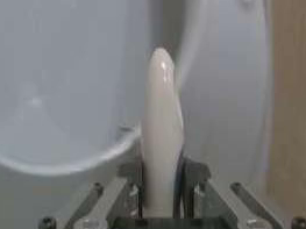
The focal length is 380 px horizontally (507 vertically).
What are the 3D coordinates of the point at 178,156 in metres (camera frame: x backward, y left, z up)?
(-0.193, -0.012, -0.015)

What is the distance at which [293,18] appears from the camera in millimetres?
674

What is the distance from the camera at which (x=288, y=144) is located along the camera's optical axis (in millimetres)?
661

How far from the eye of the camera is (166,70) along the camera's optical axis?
0.196 meters

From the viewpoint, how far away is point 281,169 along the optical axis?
2.181 feet

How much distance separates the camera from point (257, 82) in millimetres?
314

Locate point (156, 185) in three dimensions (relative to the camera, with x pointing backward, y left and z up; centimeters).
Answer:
(-19.0, -0.1, -2.6)

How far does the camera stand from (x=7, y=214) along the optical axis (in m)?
0.208

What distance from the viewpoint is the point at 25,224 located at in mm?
215

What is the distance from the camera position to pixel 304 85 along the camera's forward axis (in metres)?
0.646

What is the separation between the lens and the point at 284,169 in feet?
2.171

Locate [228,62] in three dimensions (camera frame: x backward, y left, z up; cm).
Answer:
(-29.4, -5.8, 3.1)
